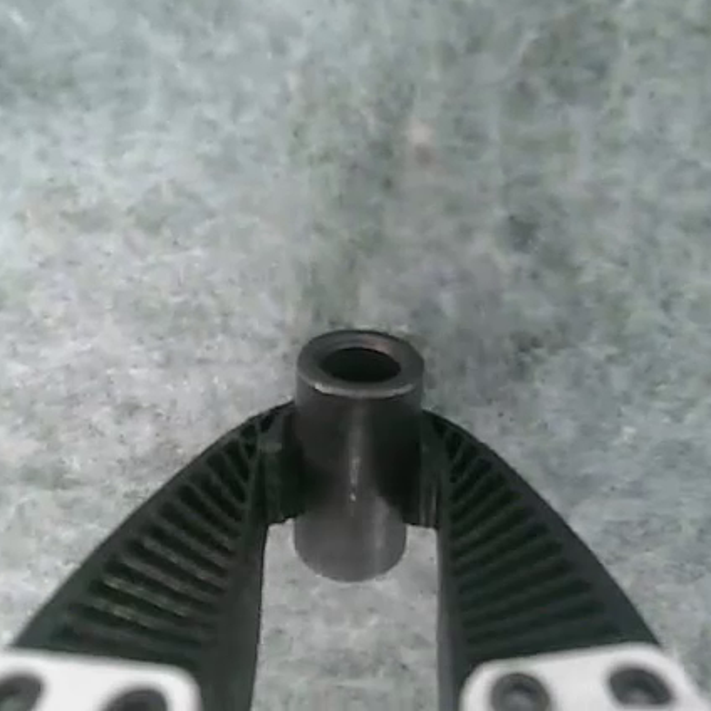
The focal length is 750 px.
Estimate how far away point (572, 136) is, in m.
0.122
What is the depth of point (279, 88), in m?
0.121
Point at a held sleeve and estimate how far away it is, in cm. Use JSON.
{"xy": [358, 485], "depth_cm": 11.1}
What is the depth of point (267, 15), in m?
0.118
